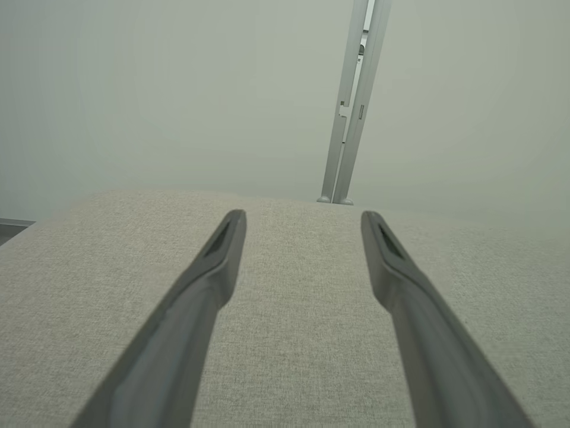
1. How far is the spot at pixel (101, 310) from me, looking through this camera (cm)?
approx. 26.3 centimetres
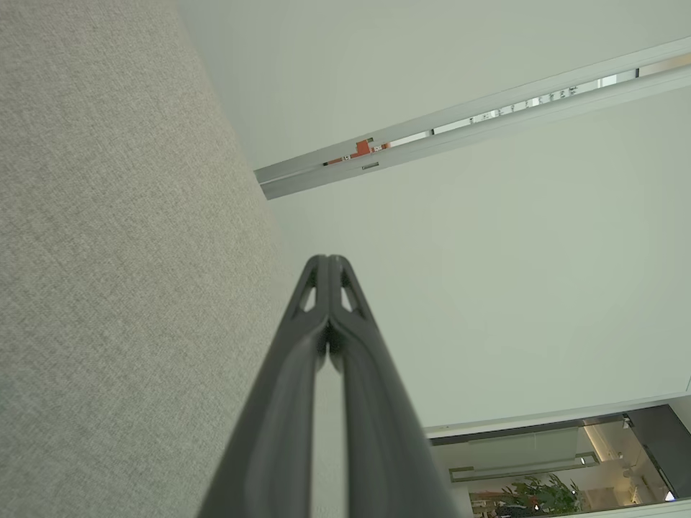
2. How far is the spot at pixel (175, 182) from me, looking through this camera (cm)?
approx. 25.0 centimetres
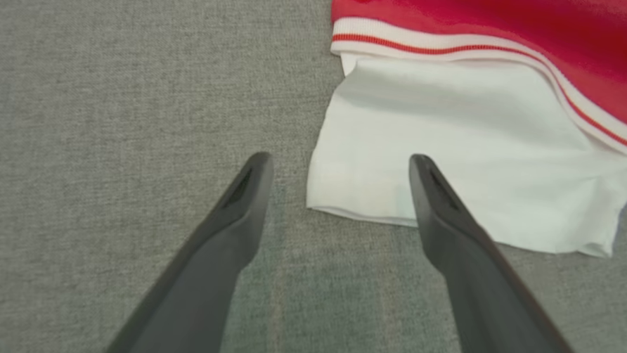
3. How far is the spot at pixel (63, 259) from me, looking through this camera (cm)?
approx. 12.6 centimetres
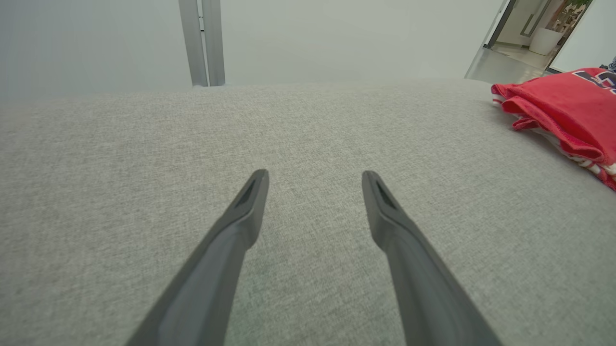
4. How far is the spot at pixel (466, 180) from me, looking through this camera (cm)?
approx. 18.6 centimetres
